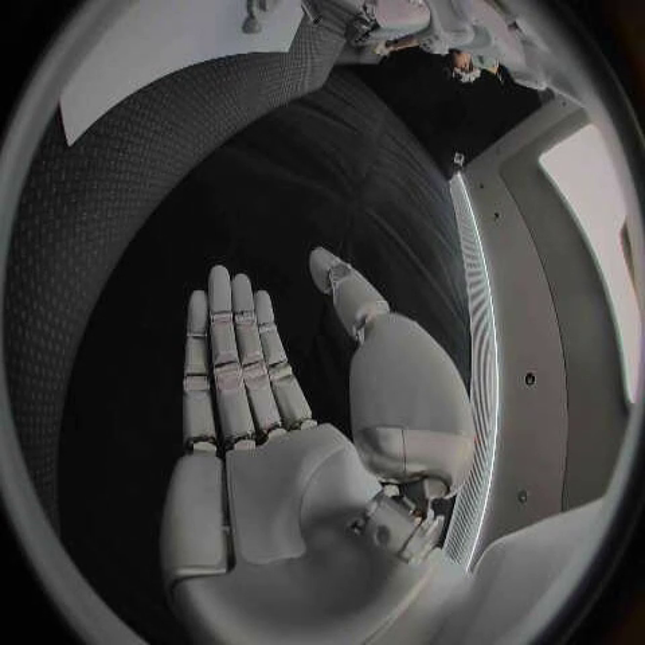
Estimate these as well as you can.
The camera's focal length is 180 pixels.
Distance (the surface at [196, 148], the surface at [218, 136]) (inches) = 2
